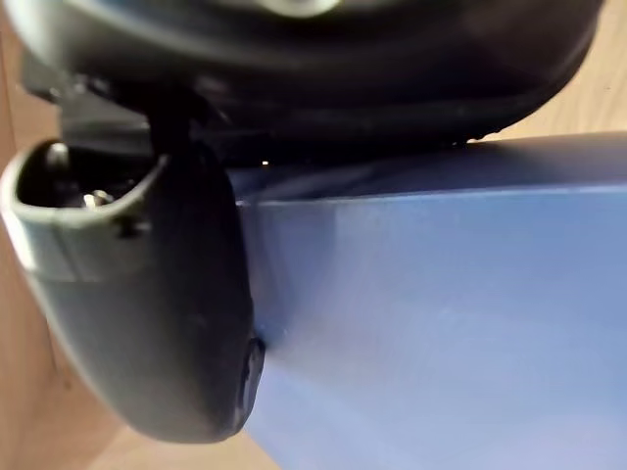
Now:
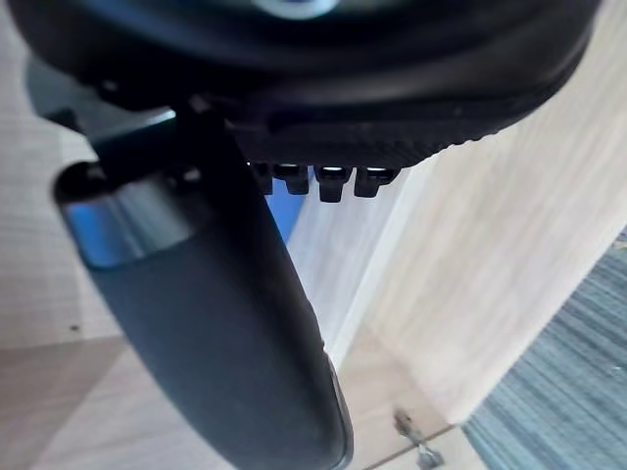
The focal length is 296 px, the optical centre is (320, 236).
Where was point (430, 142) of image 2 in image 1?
on the gripper
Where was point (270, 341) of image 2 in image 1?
on the gripper
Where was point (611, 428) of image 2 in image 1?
out of view
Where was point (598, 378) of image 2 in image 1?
out of view
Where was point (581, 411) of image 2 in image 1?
out of view
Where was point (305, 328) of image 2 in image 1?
on the gripper
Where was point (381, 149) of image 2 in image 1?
on the gripper
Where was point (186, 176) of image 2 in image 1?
on the gripper
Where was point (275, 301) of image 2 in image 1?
on the gripper
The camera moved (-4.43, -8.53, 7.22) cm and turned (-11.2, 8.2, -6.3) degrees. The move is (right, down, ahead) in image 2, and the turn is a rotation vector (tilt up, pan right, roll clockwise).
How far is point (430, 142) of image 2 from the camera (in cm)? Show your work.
Match in image 1: it moves with the camera, so can't triangulate
Estimated depth ≈ 6.6 cm
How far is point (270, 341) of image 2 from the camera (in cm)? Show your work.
Match in image 1: it moves with the camera, so can't triangulate
Estimated depth ≈ 6.1 cm
